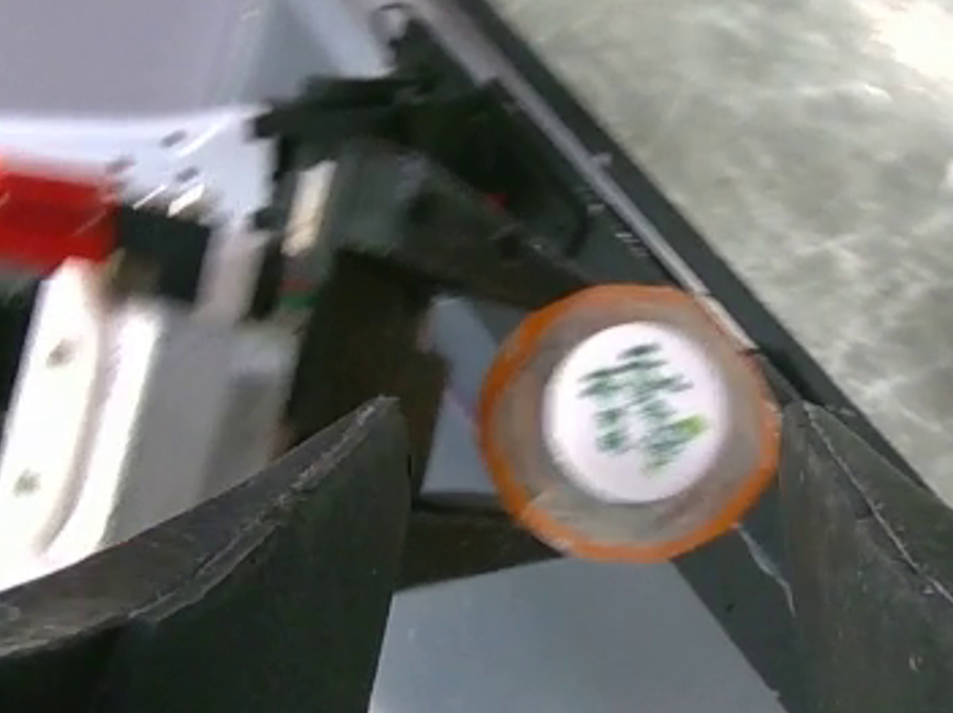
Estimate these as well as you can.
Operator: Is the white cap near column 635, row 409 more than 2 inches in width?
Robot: Nope
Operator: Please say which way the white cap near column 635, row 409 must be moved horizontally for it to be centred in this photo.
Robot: left
